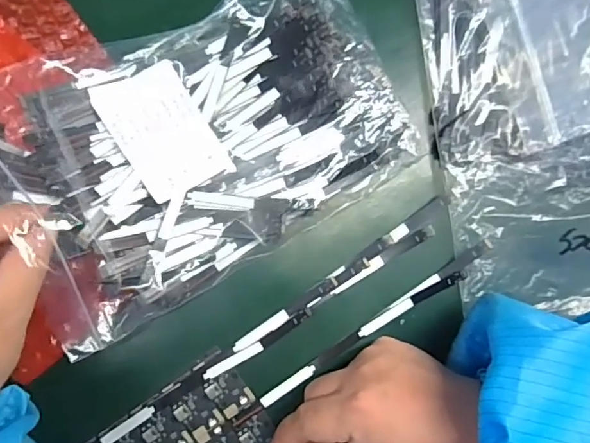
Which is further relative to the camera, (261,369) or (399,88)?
(399,88)

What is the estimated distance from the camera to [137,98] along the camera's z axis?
0.924ft

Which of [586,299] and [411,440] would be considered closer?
[411,440]

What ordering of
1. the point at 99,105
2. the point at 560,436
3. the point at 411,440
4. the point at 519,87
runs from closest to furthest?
the point at 560,436 → the point at 411,440 → the point at 99,105 → the point at 519,87

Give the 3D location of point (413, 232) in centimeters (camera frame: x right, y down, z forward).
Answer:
(7.3, 0.8, 30.5)

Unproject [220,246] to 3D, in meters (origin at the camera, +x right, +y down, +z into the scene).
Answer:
(-0.042, 0.015, 0.276)

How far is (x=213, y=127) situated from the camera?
0.955 ft

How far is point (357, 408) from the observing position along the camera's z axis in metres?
0.234

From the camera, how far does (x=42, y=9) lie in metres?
0.287

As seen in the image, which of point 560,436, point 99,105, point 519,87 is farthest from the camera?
point 519,87

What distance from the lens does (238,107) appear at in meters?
0.295

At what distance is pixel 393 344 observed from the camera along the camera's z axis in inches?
10.81

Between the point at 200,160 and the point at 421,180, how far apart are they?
139 millimetres

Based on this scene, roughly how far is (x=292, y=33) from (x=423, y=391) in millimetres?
215

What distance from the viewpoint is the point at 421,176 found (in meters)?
0.318

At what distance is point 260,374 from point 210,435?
4.7cm

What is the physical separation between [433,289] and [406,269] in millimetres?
20

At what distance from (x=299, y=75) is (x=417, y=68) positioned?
7.8 centimetres

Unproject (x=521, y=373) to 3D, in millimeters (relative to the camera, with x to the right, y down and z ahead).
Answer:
(99, 67, 211)

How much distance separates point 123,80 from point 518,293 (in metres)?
0.268

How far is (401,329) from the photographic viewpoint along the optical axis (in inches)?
11.81

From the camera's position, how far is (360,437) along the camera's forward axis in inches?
9.23

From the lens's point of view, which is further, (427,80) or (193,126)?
(427,80)
